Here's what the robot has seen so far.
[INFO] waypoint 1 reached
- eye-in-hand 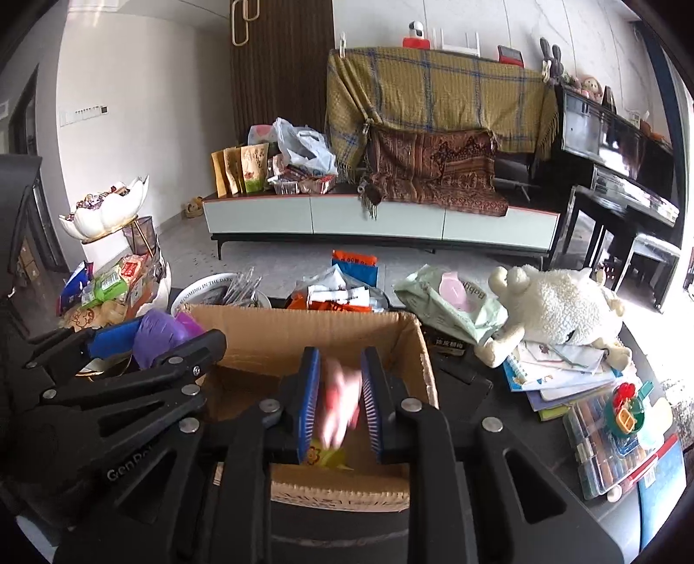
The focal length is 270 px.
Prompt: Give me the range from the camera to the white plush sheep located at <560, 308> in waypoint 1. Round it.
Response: Around 28 centimetres

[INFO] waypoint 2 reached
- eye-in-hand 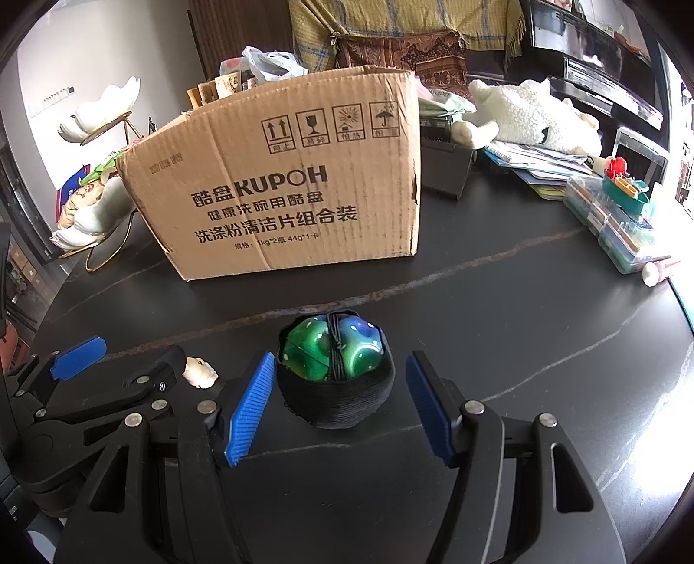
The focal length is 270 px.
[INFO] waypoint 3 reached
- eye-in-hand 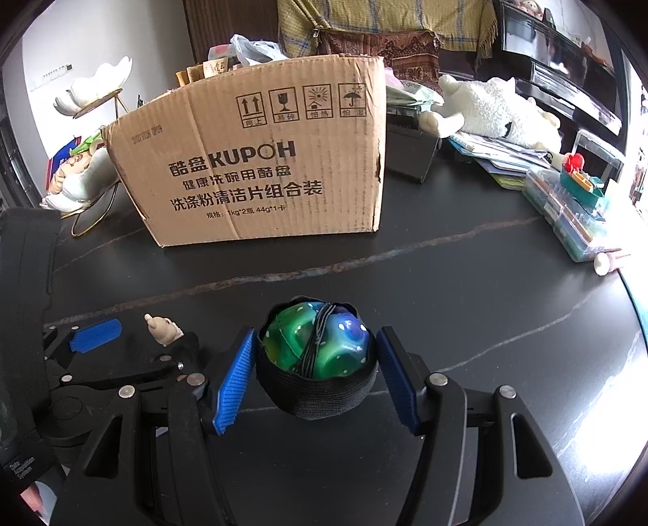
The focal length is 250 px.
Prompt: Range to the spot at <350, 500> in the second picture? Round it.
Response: Around 11 centimetres

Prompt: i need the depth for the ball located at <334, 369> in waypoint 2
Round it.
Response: Around 11 centimetres

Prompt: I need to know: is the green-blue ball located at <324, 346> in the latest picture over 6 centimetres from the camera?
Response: Yes

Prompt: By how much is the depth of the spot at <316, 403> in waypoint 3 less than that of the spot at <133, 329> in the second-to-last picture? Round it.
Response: 12 centimetres

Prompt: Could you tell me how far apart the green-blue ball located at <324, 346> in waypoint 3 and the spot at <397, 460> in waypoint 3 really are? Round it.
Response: Around 9 centimetres

